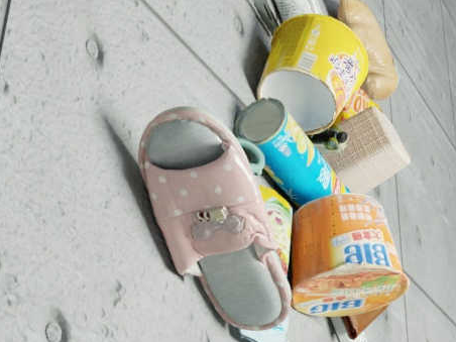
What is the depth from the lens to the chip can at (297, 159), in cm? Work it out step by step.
Edges: (250, 103), (322, 197)
Physical size across the view: about 15.1 cm
Size in the image = sqrt((322 - 250)^2 + (197 - 103)^2) = 118 px
Focal length: about 930 px
Depth = focal length * physical size / size in the image = 930 * 15.1 / 118 = 119.0 cm
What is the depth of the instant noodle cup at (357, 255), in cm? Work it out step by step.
Edges: (349, 193), (349, 316)
Physical size across the view: about 15.5 cm
Size in the image = 316 - 193 = 123 px
Depth = focal length * physical size / size in the image = 930 * 15.5 / 123 = 117.2 cm
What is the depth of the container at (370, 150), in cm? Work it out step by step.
Edges: (333, 171), (395, 129)
Physical size across the view: about 10.8 cm
Size in the image = sqrt((395 - 333)^2 + (171 - 129)^2) = 75 px
Depth = focal length * physical size / size in the image = 930 * 10.8 / 75 = 133.9 cm
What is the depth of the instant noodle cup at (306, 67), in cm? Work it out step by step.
Edges: (348, 27), (288, 111)
Physical size across the view: about 13.7 cm
Size in the image = sqrt((348 - 288)^2 + (111 - 27)^2) = 103 px
Depth = focal length * physical size / size in the image = 930 * 13.7 / 103 = 123.7 cm
